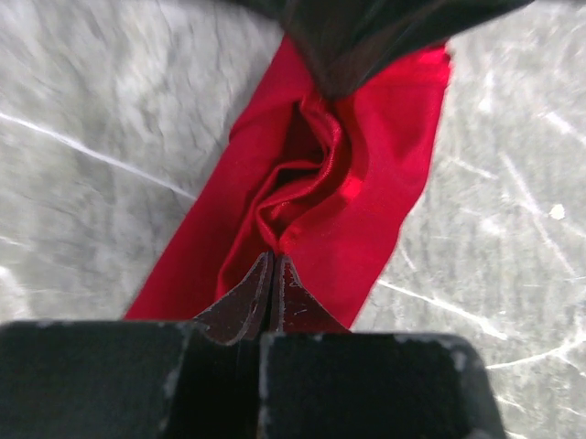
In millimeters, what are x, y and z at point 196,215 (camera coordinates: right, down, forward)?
(-41, -3, 155)

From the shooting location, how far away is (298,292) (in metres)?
0.102

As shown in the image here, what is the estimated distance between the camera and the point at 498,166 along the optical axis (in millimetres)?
199

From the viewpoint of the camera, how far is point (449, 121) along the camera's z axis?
18.9 centimetres

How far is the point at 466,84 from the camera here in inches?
7.49

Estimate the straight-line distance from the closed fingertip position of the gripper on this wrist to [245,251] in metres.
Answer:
0.017

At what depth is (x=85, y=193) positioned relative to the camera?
0.148 metres

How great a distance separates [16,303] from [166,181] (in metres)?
0.078

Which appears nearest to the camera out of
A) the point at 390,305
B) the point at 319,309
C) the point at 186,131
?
the point at 319,309

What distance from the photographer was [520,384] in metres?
0.215

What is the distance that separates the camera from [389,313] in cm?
18.8

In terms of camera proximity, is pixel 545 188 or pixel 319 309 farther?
pixel 545 188

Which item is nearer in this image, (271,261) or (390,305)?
(271,261)

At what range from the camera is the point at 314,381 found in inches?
1.21

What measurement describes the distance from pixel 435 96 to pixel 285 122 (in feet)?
0.230

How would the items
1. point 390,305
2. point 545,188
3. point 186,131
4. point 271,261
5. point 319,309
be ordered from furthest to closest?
point 545,188, point 390,305, point 186,131, point 271,261, point 319,309

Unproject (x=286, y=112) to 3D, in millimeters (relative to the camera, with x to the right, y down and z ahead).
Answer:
(-2, -48, 156)

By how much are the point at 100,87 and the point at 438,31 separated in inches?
5.07

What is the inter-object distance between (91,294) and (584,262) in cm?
27.7

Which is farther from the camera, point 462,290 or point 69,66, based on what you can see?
point 462,290

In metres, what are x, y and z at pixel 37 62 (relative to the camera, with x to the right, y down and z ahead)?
(-0.100, -0.063, 0.140)

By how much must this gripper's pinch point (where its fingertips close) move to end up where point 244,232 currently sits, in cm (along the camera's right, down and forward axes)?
(-1.5, -1.3, 0.6)

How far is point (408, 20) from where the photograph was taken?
10.0 cm

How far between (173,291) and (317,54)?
0.367ft

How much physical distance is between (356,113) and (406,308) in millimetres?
105

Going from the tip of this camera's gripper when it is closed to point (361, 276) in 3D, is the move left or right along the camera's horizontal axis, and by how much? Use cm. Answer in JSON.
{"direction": "right", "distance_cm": 3.9}

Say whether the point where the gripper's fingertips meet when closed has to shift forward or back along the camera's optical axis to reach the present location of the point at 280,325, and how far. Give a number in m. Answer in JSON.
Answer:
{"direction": "back", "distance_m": 0.071}
